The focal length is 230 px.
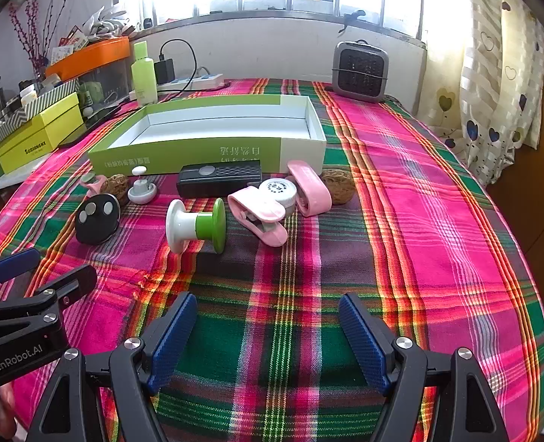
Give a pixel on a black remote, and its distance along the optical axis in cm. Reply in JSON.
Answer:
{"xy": [219, 179], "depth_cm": 16.6}

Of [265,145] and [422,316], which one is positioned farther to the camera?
[265,145]

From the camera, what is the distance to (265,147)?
184mm

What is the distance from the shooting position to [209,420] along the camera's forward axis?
0.237ft

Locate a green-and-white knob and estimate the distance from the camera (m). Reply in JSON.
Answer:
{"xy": [196, 227], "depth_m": 0.126}

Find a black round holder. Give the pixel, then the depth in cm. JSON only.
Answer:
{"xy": [98, 219], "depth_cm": 14.1}

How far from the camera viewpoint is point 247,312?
11.4cm

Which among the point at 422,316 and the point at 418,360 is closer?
the point at 418,360

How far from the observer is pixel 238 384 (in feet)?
0.286

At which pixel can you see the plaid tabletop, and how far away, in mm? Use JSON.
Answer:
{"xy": [419, 210], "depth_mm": 177}

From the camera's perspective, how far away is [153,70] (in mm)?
370

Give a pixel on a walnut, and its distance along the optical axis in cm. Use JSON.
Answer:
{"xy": [337, 185], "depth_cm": 16.5}

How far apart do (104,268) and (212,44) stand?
27.57 inches

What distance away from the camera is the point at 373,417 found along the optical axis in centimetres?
7.2

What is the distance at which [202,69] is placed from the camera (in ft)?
1.927

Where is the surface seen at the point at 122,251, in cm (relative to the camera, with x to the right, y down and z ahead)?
(-10.7, 2.0, 14.1)

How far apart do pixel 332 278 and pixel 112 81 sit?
78.5 centimetres

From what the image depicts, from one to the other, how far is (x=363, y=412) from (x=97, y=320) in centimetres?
15.6

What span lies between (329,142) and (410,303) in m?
0.197

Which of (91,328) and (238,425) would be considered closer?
(238,425)

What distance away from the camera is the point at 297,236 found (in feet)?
0.503

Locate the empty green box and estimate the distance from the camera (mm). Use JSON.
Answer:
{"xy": [207, 149], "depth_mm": 185}

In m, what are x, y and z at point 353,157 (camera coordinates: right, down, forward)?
(0.087, -0.069, 0.233)
